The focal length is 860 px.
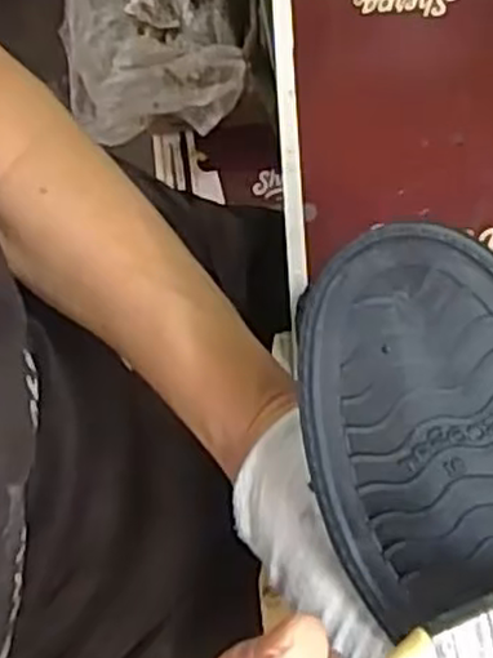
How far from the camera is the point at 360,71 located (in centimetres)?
51.2

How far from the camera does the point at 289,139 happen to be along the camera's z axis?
19.51 inches

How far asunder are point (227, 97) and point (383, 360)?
966mm

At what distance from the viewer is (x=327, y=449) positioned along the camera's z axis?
0.789 feet

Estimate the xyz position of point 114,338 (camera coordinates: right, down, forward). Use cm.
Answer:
(-5.0, 0.4, 34.0)

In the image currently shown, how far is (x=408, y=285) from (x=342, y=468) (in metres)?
0.057

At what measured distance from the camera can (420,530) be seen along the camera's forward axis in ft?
0.794

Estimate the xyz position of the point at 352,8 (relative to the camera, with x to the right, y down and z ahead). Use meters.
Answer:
(0.065, -0.195, 0.516)

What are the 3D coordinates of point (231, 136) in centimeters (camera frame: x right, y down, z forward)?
(-2.0, -29.6, 132.6)

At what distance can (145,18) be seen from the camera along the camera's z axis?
121.9cm

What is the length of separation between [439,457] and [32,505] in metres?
0.232

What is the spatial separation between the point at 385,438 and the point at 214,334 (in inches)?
3.94

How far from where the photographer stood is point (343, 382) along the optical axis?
23.6 cm

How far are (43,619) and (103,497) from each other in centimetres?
6.3

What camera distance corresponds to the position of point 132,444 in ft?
1.490

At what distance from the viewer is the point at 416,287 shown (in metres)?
0.223

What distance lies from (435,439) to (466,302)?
40 millimetres

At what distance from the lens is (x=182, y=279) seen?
1.105 ft
